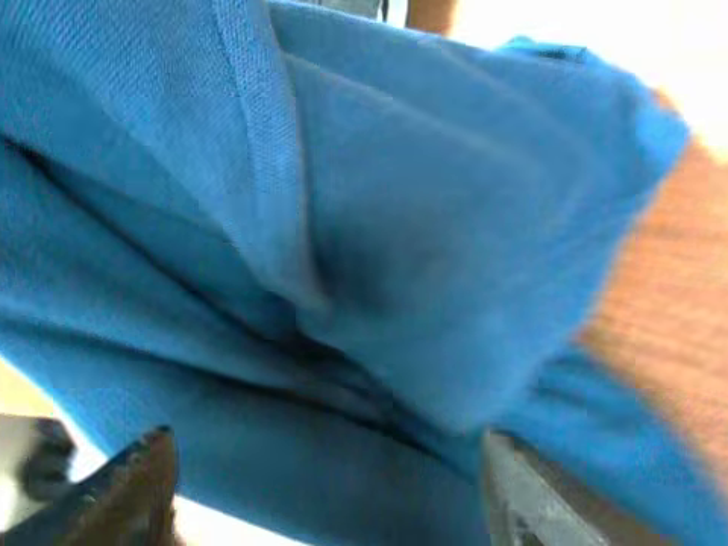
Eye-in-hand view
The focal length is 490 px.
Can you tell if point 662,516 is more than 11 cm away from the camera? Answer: yes
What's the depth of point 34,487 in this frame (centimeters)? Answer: 188.9 cm
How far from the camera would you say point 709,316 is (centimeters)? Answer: 26.6 cm
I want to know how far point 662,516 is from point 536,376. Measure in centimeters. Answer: 8.7 cm
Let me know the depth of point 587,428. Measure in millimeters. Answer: 275 mm
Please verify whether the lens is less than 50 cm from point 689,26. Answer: yes
